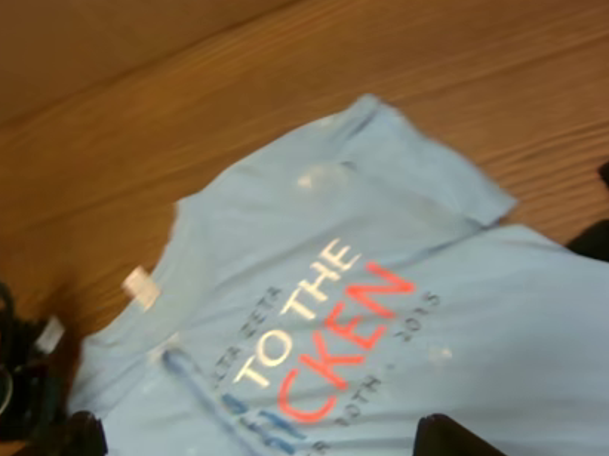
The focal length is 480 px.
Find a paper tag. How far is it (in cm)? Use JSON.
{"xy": [138, 285], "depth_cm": 56.3}
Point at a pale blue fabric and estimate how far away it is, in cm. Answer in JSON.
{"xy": [540, 344], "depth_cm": 42.7}
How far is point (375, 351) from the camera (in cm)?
47.7
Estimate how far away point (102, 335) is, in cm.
56.7
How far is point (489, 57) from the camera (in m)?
0.488
